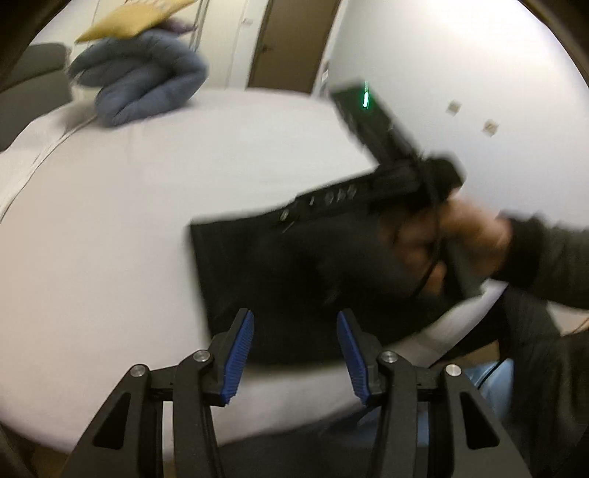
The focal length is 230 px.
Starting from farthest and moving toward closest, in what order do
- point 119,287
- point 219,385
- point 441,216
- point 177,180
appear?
point 177,180 > point 119,287 > point 441,216 > point 219,385

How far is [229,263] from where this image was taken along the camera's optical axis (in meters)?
0.256

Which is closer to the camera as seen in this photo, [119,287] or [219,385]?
[219,385]

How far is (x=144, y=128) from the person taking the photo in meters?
0.507

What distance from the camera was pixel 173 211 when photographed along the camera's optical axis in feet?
1.006

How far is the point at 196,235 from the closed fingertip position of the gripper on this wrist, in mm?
196

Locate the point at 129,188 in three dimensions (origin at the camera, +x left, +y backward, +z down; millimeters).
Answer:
(294, -321, -116)

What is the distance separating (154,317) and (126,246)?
11.8 cm

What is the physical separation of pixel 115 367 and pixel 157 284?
109 millimetres

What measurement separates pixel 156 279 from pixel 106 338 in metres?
0.094

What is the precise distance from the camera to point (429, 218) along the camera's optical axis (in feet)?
0.491

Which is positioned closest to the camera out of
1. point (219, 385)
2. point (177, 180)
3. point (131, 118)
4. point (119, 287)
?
point (219, 385)

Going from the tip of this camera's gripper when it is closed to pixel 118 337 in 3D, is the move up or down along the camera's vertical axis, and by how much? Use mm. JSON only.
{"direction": "down", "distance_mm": 53}

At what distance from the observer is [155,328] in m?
0.193

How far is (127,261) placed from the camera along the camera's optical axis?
0.233m

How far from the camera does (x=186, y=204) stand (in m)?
0.322

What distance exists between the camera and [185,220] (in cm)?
30.1

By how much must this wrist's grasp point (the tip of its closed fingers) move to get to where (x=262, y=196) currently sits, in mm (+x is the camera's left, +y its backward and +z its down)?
(51, -244, -128)

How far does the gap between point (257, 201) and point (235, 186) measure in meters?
0.055

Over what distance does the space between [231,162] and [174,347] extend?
371 millimetres

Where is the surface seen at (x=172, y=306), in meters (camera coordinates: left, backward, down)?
(0.128, -0.216, 0.057)

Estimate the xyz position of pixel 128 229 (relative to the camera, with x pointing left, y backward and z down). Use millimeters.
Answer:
(235, -265, -33)

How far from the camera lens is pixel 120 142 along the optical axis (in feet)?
1.421

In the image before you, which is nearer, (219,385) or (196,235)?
(219,385)

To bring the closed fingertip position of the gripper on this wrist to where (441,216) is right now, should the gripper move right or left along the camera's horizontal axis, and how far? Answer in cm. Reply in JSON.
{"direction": "right", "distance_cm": 11.3}

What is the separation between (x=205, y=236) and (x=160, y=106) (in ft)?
2.372

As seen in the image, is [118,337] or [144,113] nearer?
[118,337]
